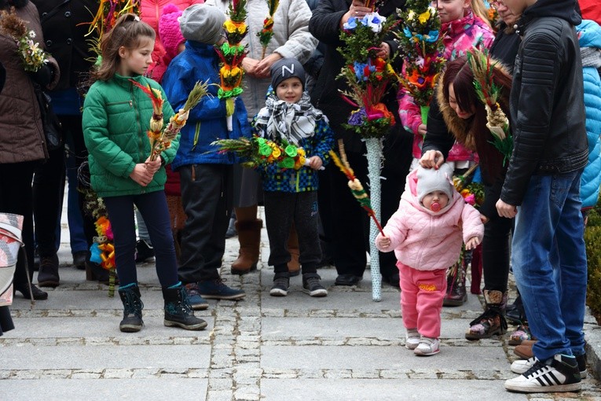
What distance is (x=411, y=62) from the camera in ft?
42.1

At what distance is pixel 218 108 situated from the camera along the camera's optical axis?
519 inches

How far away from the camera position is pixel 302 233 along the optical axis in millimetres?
13950

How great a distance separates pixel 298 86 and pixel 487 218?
2846 millimetres

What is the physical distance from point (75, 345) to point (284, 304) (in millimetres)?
2327

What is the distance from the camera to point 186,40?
44.8ft

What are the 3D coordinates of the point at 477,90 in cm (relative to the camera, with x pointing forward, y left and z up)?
(1009, -91, 57)

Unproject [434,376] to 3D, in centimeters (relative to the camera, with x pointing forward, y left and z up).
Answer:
(1038, -71, -93)

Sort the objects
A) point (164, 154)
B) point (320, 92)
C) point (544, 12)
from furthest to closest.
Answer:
point (320, 92)
point (164, 154)
point (544, 12)

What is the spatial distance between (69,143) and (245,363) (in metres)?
4.36

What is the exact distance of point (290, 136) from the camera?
13.5 meters

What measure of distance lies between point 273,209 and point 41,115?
5.79ft

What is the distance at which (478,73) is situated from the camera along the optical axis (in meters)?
10.0

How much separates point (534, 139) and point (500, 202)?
55cm

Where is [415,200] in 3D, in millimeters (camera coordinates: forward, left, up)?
(11267, -663, 2)

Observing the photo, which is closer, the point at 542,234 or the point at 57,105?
the point at 542,234

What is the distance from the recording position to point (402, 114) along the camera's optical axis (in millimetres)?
13356

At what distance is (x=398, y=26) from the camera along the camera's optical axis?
46.1ft

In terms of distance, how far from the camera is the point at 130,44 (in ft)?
38.7

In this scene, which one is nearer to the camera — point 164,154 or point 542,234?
point 542,234

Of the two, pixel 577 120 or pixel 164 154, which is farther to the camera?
pixel 164 154

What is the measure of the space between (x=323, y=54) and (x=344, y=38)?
6.54ft

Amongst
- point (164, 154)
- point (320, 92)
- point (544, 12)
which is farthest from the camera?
point (320, 92)
